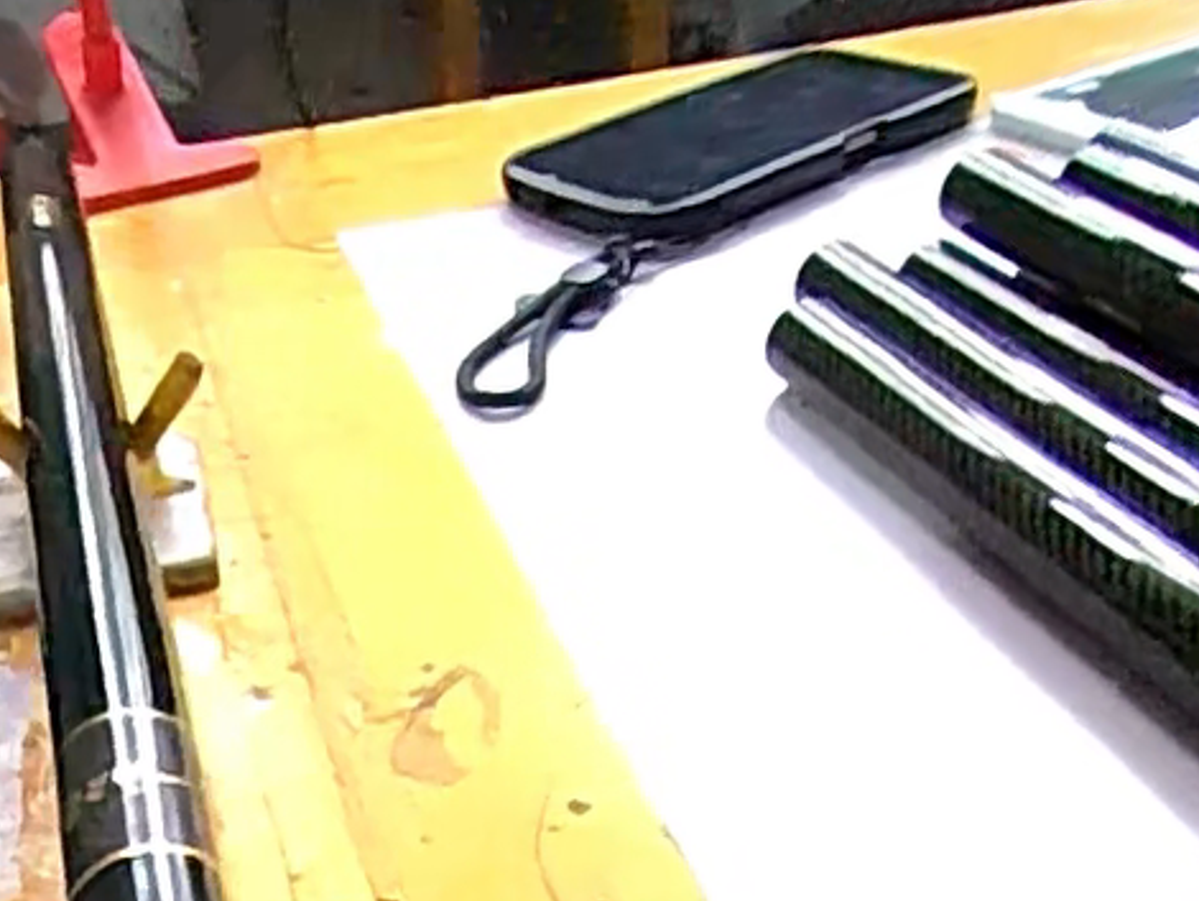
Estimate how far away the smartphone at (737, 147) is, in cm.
50.8
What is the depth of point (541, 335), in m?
0.411
